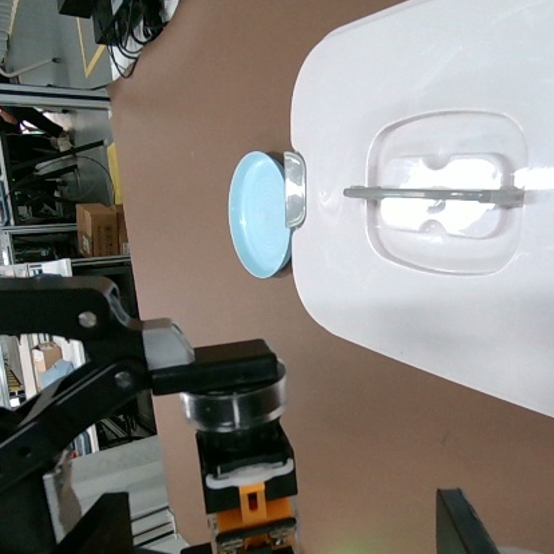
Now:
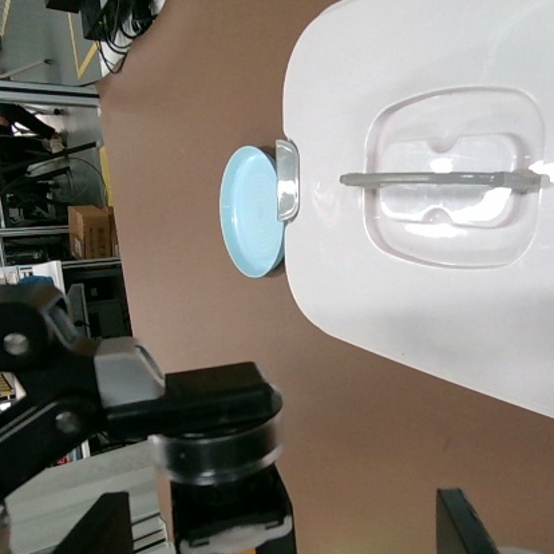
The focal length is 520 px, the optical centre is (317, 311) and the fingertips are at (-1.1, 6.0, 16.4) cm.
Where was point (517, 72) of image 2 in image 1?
[503, 99]
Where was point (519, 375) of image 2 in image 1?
[507, 373]
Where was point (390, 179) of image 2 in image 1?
[389, 194]
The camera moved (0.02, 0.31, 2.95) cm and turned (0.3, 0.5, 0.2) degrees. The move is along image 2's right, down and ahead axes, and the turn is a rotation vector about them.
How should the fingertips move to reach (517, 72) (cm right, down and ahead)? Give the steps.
Same point in image 1: (503, 99)
Lens distortion: small
With the camera's turn undone = (503, 99) rotated by (-0.3, -0.5, -0.2) degrees = (497, 102)
Parallax in y = 102 - 72 = 30 px
Pixels from centre = 102 - 311 = -209 px
Depth = (focal length * move down - pixels from centre * move ahead) / parallax = (520 * 0.31 - (-209) * 2.95) / 30 = (161.2 - (-616.55)) / 30 = 777.75 / 30 = 25.9 cm
Right of the camera ≈ 10.1 cm
Down from the camera ≈ -12.0 cm
Offset = (right, down, depth) - fingertips = (10.1, -12.0, 25.9) - (-1.1, 6.0, 16.4) = (11.2, -18.0, 9.5) cm
If I closed now, would that point be between the fingertips? no
